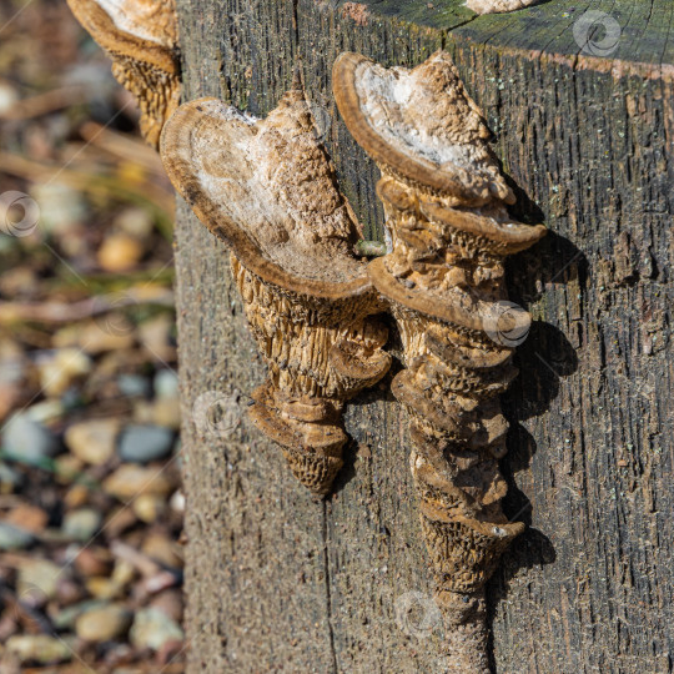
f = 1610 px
The camera sees the bracket fungus seen at column 285, row 266 at a depth of 0.339 meters.
From the viewpoint of this photo, pixel column 487, row 38 is 0.330 meters away.
From the lens, pixel column 536, row 463 is about 0.349 meters away.
Pixel column 307, row 20 lies at a distance from the bracket fungus seen at column 285, row 266 of about 0.054 meters.
distance from pixel column 401, row 539 to pixel column 536, row 463 is roughly 0.039 meters
Relative to the camera, pixel column 401, row 539 sits at a depth of 0.369 meters.
